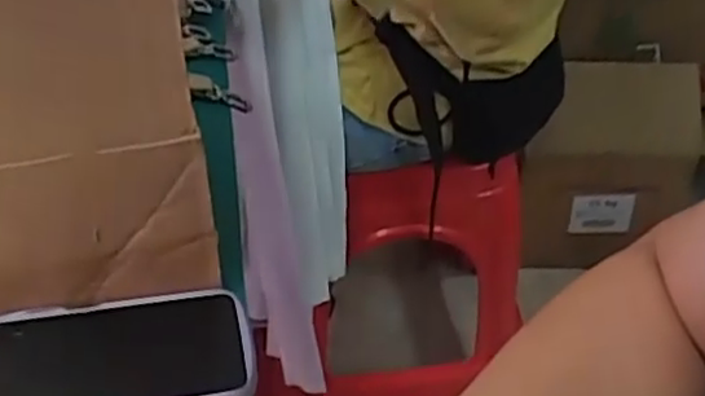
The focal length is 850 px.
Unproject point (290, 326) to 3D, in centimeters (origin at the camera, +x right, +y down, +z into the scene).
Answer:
(-7.7, 15.8, 103.7)

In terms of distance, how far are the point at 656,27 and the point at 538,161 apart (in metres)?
0.275

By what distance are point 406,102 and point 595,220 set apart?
2.297 feet

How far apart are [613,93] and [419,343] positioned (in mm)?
599

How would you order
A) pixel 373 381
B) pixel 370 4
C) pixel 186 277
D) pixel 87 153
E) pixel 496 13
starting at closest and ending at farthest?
pixel 87 153 < pixel 186 277 < pixel 370 4 < pixel 496 13 < pixel 373 381

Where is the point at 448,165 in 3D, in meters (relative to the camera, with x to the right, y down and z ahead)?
(0.113, -0.039, 1.007)

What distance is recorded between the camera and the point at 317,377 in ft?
3.427

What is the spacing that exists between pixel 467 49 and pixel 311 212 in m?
0.268

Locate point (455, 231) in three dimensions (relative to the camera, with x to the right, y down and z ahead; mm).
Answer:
(130, 42, 1073)

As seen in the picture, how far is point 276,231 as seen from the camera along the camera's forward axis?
0.994 metres

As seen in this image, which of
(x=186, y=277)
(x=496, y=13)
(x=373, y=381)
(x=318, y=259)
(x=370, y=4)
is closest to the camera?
(x=186, y=277)

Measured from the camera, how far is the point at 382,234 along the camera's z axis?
106.1 centimetres

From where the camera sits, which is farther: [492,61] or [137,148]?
[492,61]

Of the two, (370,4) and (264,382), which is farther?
(264,382)

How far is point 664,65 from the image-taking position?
139.5cm

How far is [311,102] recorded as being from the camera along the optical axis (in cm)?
94.4

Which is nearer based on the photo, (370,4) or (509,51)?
(370,4)

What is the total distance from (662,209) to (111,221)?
1206mm

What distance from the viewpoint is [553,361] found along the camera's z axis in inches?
13.38

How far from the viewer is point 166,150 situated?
466 millimetres

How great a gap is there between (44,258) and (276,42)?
49.8 centimetres

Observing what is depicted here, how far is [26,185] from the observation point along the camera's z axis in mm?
456

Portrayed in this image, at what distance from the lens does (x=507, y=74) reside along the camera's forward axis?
922 millimetres
